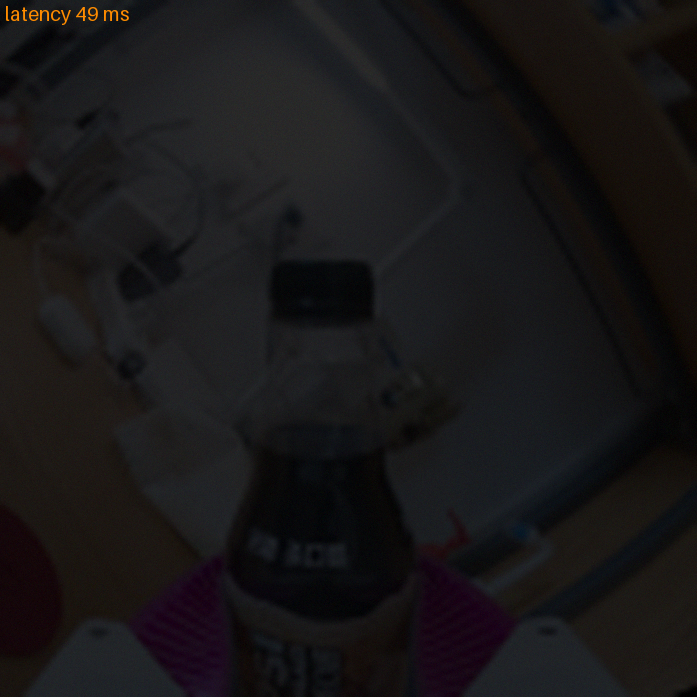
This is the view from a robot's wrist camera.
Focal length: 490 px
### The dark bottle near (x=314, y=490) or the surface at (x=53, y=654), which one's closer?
dark bottle near (x=314, y=490)

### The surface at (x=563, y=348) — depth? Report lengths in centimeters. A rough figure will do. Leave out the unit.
61

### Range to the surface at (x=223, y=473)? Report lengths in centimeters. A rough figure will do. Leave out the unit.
39

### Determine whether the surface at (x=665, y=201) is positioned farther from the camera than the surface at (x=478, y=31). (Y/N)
N

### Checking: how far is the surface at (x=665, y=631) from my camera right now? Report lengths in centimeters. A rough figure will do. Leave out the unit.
32

